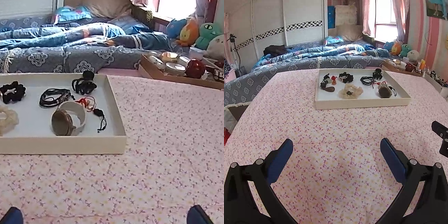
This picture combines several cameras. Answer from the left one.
Quick one: the shallow white tray at <27, 143> or the black scrunchie at <13, 91>, which is farther out from the camera?
the black scrunchie
Quick one: the point at <187, 18> or the pale strap at <69, 121>, which is farther out from the camera?
the point at <187, 18>
Quick one: the point at <165, 67> or the point at <5, 112>, which is farther out from the camera?
the point at <165, 67>
Quick one: the point at <196, 1> or the point at <107, 72>, which is farther out from the camera?
the point at <196, 1>
Quick one: the point at <66, 137> or the point at <118, 85>, which is farther out from the camera?
the point at <118, 85>
